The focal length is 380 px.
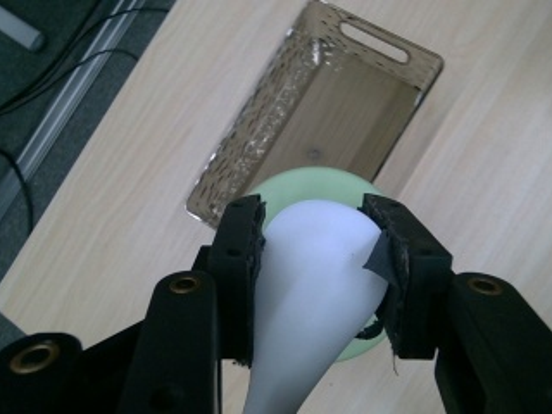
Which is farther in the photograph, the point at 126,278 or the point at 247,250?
the point at 126,278

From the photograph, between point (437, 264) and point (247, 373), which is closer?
point (437, 264)

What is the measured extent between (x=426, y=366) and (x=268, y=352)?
0.391 m

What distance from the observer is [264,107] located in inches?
17.27

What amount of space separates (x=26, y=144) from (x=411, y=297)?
1.401 meters

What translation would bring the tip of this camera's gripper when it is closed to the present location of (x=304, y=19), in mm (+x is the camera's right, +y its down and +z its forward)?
(20, -208, 285)

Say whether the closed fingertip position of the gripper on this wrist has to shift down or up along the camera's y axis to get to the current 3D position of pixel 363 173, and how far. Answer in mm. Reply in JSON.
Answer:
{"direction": "up", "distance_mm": 47}

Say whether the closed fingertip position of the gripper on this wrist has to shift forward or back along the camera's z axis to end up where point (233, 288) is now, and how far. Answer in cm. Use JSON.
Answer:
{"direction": "back", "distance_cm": 3.6}

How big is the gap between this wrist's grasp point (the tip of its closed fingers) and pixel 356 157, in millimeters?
344

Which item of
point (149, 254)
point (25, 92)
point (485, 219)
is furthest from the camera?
point (25, 92)

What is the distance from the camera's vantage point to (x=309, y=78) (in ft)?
1.492

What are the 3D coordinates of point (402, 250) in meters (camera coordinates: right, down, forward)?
(0.028, 0.010, 0.081)

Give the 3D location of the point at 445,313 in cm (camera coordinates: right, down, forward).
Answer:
(3.5, 2.2, 7.6)

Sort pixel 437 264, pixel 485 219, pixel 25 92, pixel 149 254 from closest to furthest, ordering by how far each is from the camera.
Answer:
pixel 437 264, pixel 485 219, pixel 149 254, pixel 25 92

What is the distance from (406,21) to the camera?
1.461ft

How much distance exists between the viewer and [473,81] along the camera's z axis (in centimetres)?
42.8

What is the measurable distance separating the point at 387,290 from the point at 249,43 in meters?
0.448

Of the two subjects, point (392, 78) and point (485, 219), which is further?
point (392, 78)

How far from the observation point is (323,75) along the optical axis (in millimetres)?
453

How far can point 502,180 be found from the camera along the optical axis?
41.3cm

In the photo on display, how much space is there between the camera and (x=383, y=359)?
41.8cm

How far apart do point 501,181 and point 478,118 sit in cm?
7.7

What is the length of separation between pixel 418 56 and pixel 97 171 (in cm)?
41.0

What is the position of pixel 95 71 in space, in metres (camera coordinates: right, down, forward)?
(-0.564, -0.424, 1.171)

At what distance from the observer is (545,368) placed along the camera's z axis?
51 millimetres

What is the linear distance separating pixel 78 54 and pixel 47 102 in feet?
0.599

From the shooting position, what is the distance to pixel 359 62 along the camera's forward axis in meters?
0.448
